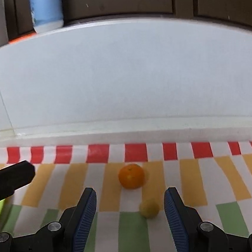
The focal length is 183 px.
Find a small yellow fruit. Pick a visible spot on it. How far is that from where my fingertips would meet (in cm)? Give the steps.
Where the fingertips would meet: at (131, 193), depth ≈ 12.9 cm
Small yellow fruit: at (149, 208), depth ≈ 23.6 cm
Ahead = object depth − fingertip depth = 23.6 − 12.9 = 10.7 cm
Right of the fingertips ≈ 2.5 cm
Down from the fingertips ≈ 5.2 cm
Straight-line distance = √(ahead² + right² + down²) = √(10.7² + 2.5² + 5.2²) = 12.2 cm
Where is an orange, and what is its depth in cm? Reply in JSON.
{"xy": [131, 175], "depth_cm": 27.7}
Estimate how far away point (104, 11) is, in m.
0.29
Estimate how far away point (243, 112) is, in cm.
34.5
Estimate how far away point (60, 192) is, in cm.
29.0
